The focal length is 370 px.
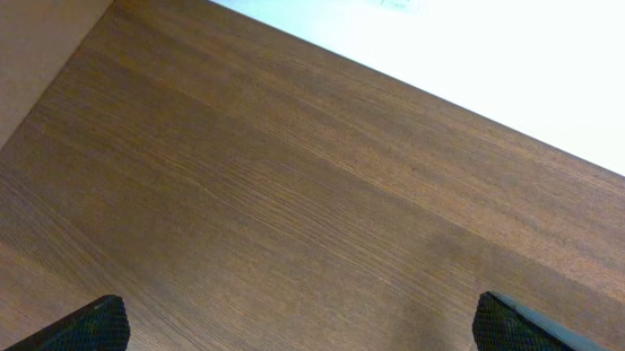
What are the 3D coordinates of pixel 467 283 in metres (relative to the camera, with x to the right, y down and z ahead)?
(0.180, 0.126, 0.426)

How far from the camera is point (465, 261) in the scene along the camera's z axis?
433 mm

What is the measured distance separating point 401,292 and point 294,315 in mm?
127

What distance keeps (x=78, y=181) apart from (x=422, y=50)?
46.1 cm

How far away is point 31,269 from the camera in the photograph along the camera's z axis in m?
0.432

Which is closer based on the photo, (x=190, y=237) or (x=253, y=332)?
(x=253, y=332)

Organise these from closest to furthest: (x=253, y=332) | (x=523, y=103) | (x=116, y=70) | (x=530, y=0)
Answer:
(x=530, y=0), (x=253, y=332), (x=523, y=103), (x=116, y=70)

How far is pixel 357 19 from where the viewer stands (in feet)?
1.468

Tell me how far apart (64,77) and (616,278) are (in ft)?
2.469

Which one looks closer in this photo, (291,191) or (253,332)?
(253,332)

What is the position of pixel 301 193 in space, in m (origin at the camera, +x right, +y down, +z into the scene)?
(-0.014, 0.023, 0.458)

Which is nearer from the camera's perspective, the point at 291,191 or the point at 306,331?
the point at 306,331

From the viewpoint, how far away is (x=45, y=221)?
44.9 cm

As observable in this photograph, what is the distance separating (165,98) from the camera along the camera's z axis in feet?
1.632

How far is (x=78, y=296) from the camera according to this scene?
0.423 m

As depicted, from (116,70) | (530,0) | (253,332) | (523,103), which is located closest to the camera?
(530,0)

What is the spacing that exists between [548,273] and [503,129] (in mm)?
185

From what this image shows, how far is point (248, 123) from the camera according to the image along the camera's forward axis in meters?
0.486

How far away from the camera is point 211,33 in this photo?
1.728 feet

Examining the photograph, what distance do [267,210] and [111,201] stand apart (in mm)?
199

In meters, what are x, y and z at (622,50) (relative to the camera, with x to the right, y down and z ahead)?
(0.273, -0.110, 0.328)

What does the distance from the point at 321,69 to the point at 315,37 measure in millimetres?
48

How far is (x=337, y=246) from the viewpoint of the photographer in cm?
43.9
